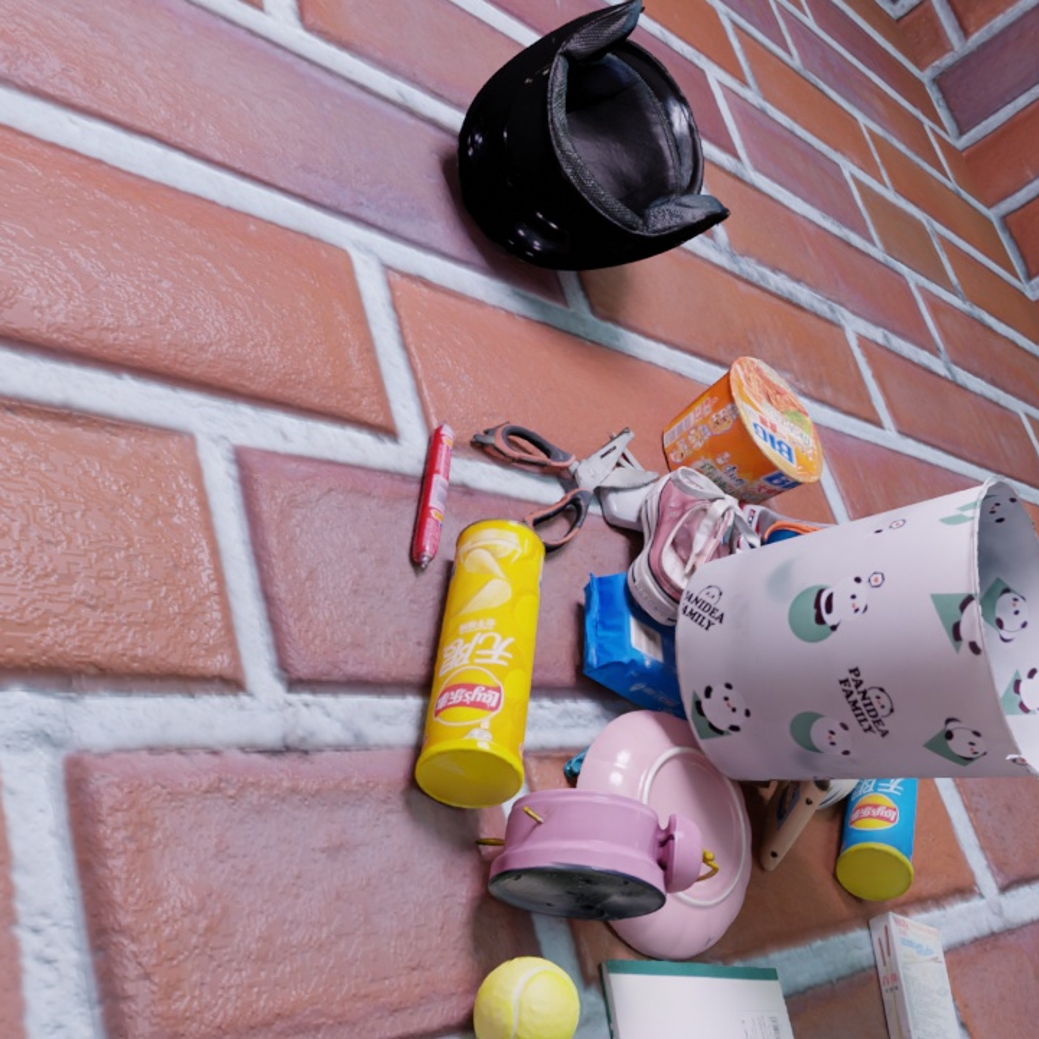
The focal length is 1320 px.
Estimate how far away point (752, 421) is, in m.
1.328
